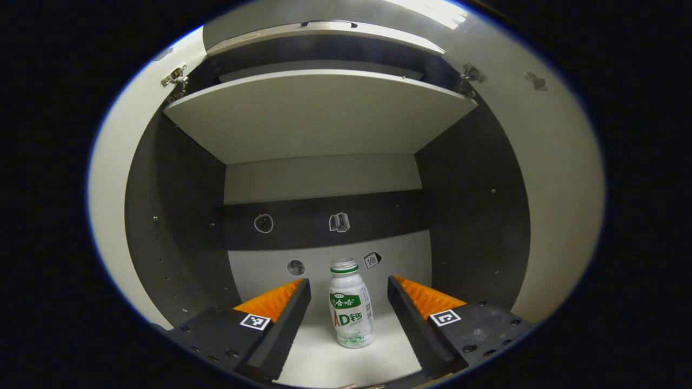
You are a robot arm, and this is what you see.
Estimate depth: the surface at x=454, y=216. Measure in cm.
Answer: Around 30.7 centimeters.
Distance, the surface at x=448, y=175 to the surface at x=273, y=121, in cm?
Answer: It comes to 35.3 centimeters.
The surface at x=385, y=306 — depth, in cm?
Answer: The depth is 34.6 centimeters.
The surface at x=263, y=227 further away than the surface at x=273, y=121?
Answer: yes
How far is the surface at x=304, y=275 from where the picture was taken, in cm?
Answer: Roughly 33.8 centimeters from the viewpoint.
Estimate the distance that separates the surface at x=385, y=306 and the surface at x=263, y=227. Measure in cm.
Answer: That's roughly 36.8 centimeters.
I want to know how far the surface at x=448, y=175 is from the camera. Measure in cm.
Answer: Around 31.7 centimeters.
